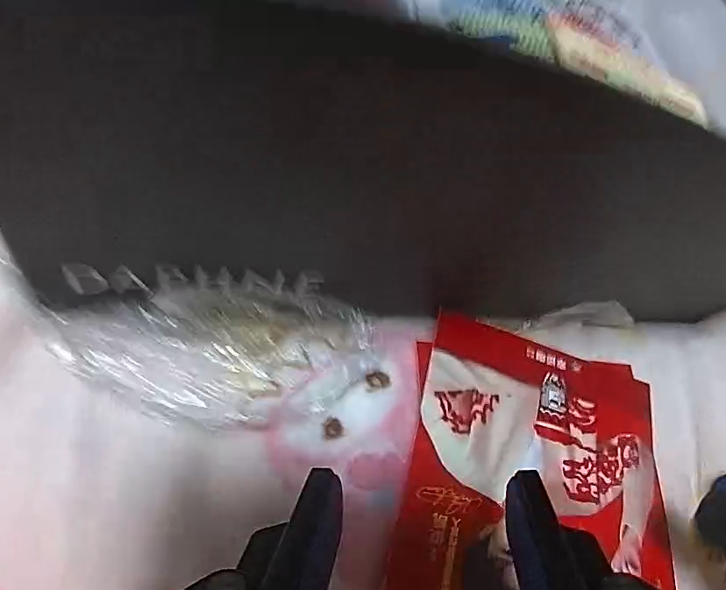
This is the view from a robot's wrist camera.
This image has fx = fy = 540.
The camera depth at point column 360, row 389 is 6.3 inches.
In this image, the depth of point column 252, row 318 is roughly 6.0 inches.
Comparing how far point column 13, row 564 and point column 692, row 23 are from the camera, the farther is point column 692, row 23.
Seen from the camera, point column 170, row 588 lies at a depth of 4.5 inches.
The camera depth at point column 55, row 534 is 4.2 inches.
